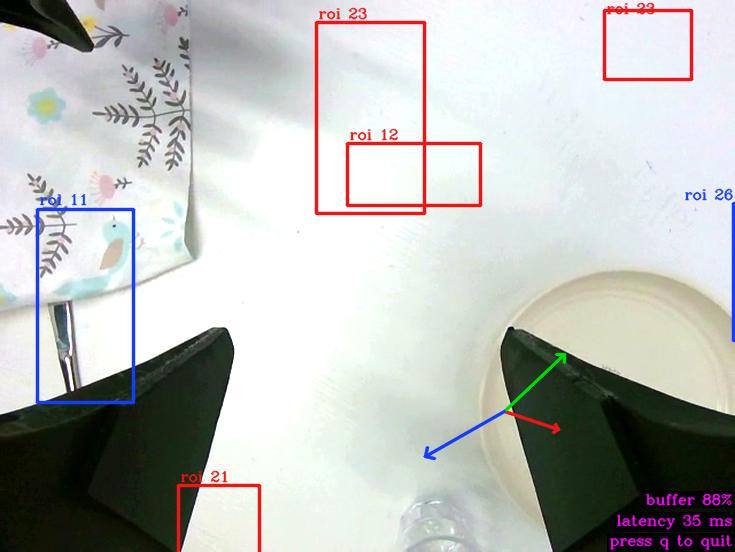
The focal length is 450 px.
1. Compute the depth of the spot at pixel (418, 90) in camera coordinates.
33.8 centimeters.
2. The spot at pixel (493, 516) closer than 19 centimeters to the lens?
no
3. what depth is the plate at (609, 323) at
Approximately 32.8 centimeters.
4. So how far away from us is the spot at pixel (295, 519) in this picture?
I'd say 33.9 centimeters.
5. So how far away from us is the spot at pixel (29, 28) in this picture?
Depth: 26.8 centimeters.
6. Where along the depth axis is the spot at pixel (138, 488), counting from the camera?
Close to 9.1 centimeters.
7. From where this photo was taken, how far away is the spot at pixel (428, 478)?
Somewhere near 33.4 centimeters.
